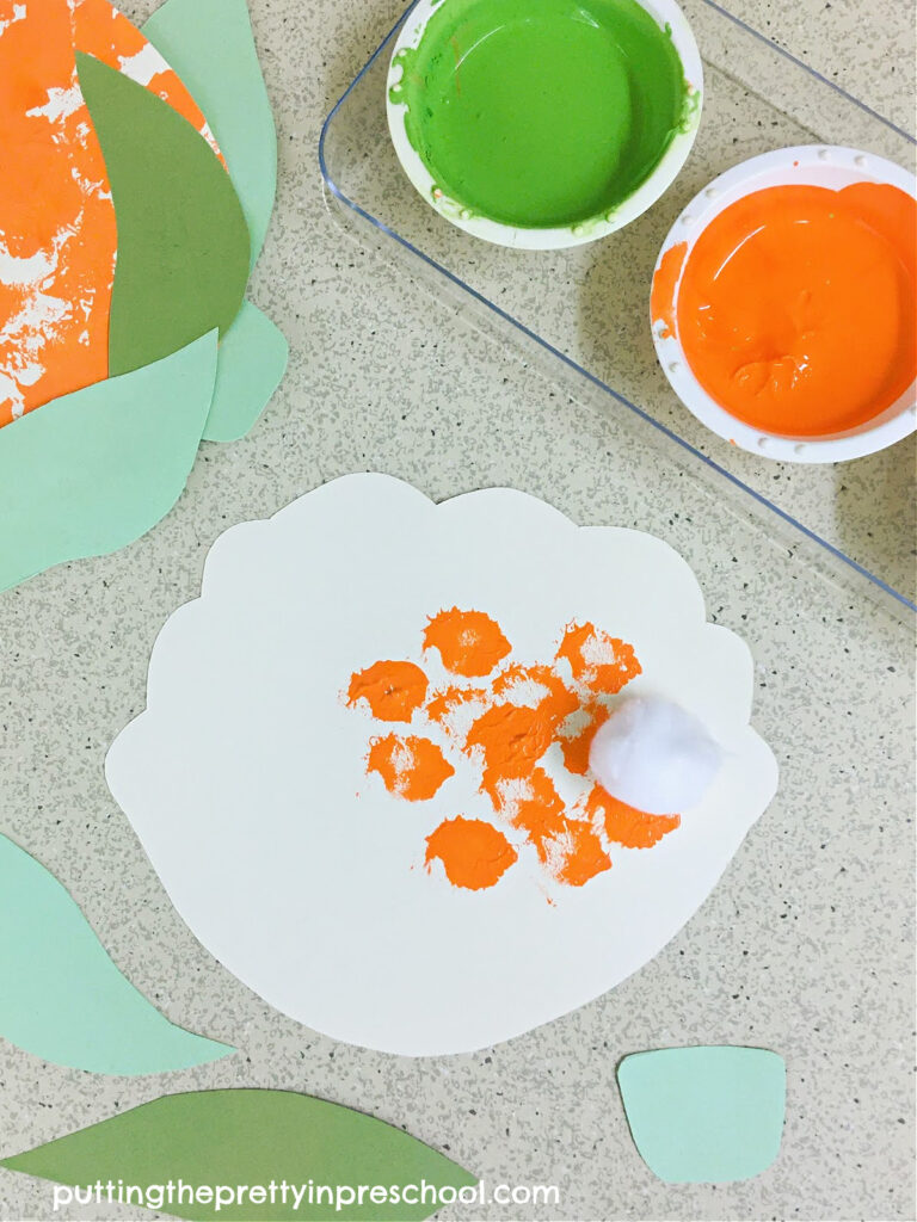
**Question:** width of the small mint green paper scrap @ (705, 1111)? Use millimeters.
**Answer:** 48 mm

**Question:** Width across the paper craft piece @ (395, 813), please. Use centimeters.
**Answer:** 19.9 cm

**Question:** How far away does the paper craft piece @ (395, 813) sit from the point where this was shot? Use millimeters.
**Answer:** 411 mm

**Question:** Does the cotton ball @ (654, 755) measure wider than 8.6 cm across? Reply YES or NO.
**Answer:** NO

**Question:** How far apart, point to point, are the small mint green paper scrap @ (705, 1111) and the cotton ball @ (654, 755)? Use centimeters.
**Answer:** 11.2 cm

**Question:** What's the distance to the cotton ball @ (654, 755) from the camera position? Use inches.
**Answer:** 15.2 in

